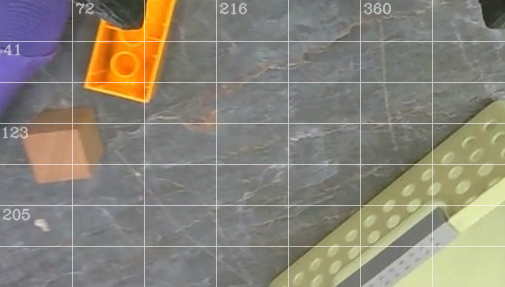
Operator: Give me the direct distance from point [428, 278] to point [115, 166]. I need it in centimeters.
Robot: 21
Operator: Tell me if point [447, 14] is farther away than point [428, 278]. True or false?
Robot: False
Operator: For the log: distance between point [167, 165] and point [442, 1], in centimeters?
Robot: 18
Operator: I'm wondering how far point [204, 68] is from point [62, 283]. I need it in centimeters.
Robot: 18
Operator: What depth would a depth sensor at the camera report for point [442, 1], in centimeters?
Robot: 31
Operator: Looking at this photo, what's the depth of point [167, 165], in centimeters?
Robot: 36
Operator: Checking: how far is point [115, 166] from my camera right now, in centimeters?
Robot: 36
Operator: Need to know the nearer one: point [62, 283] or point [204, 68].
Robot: point [204, 68]
